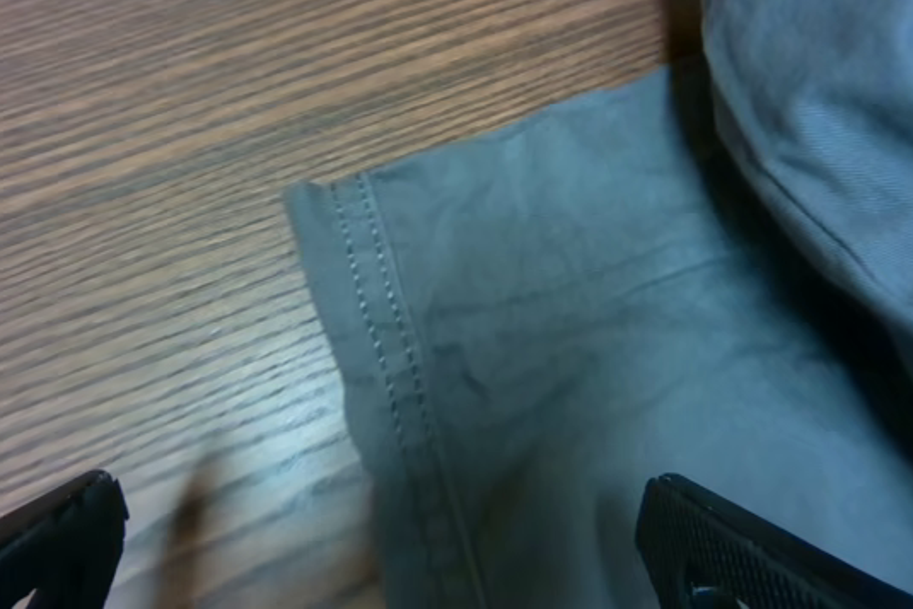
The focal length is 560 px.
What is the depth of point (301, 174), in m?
0.153
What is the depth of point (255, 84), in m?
0.160
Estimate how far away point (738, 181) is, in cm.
14.8
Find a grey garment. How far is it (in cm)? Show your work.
Position in the image: (581, 319)
Opposite edges: (357, 444), (860, 317)
Apparent size = sqrt((860 - 357)**2 + (444 - 317)**2) = 519 px
Real size ~ 12.9 cm
Depth = focal length * real size / apparent size = 560 * 12.9 / 519 = 13.9 cm
